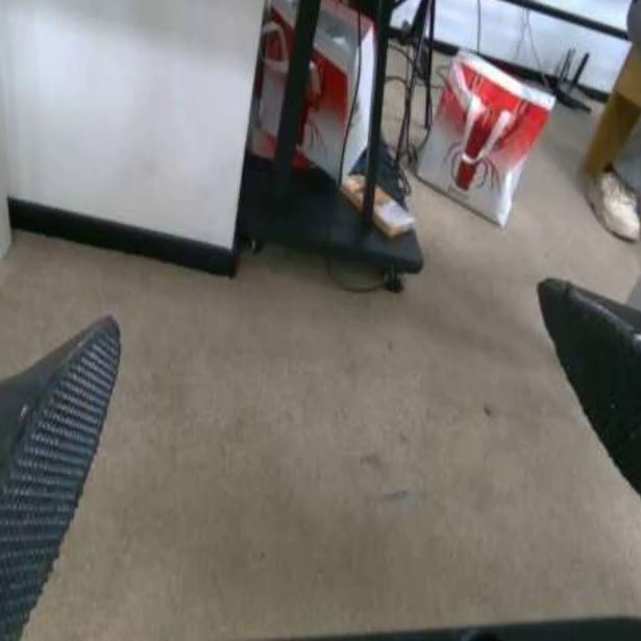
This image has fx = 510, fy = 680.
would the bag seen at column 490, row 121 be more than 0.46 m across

No.

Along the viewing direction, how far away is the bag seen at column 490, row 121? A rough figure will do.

1.4 m, roughly.

